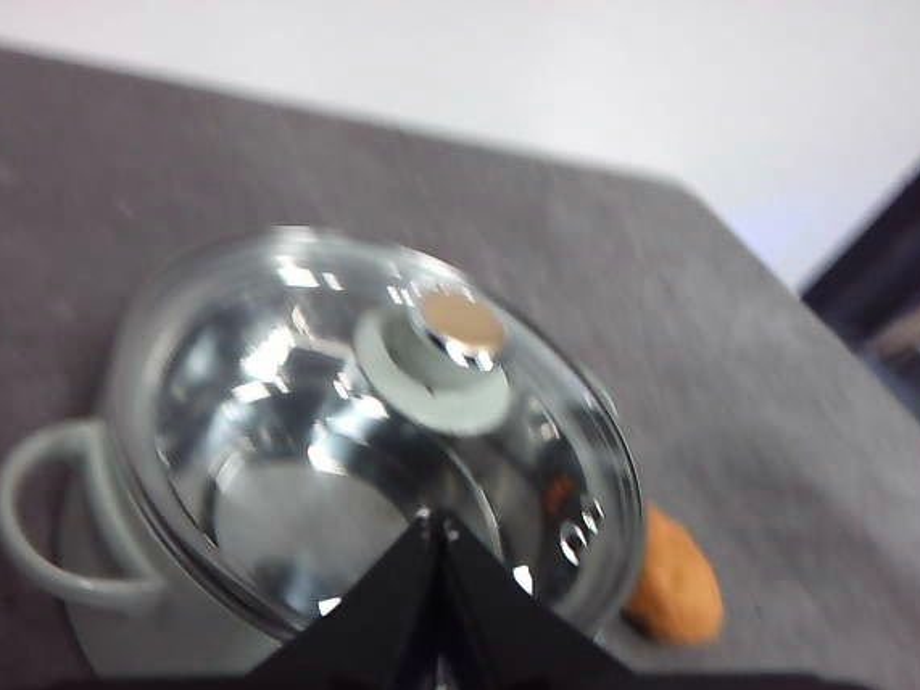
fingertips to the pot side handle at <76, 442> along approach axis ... 13 cm
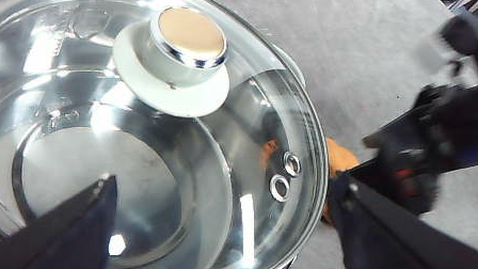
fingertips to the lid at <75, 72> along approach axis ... 23 cm
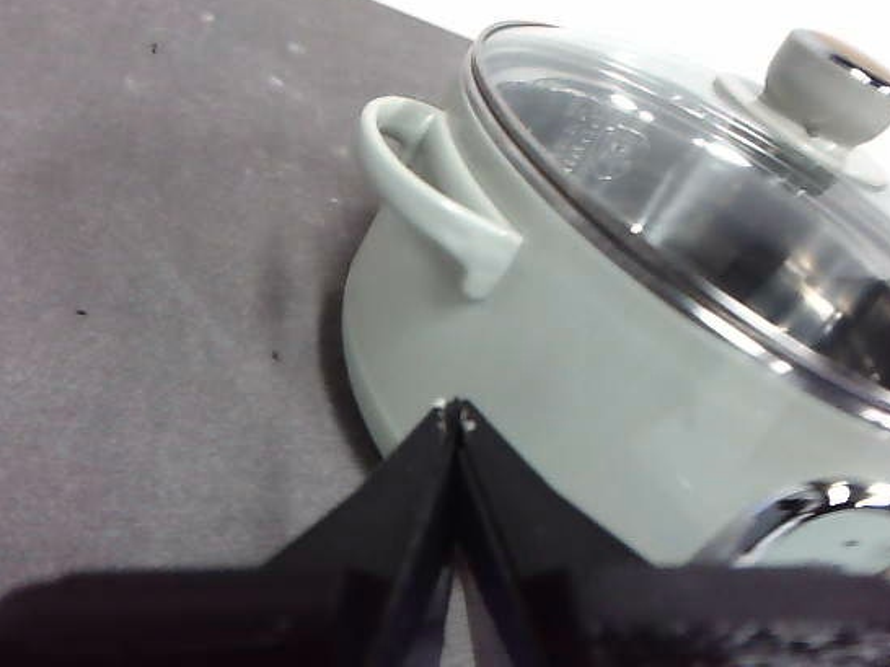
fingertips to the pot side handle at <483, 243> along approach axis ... 8 cm
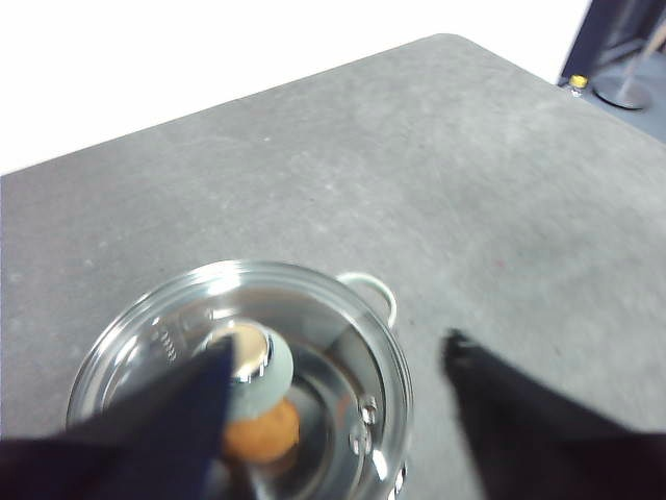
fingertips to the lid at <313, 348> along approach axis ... 25 cm
